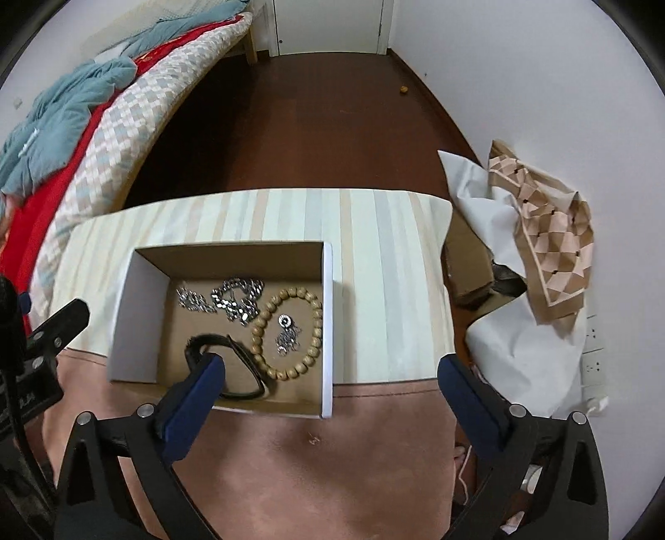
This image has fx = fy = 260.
Comparing how far the open cardboard box at column 125, row 316 and pixel column 490, row 278 are from the camera, the farther is pixel column 490, row 278.
From the viewpoint of this photo, pixel column 396, row 129 is 1.005 m away.
In this image, the depth of pixel column 313, row 216 is roughly 0.273 m.
Seen from the camera, pixel column 338, row 386 lies at a depth of 0.211 m.
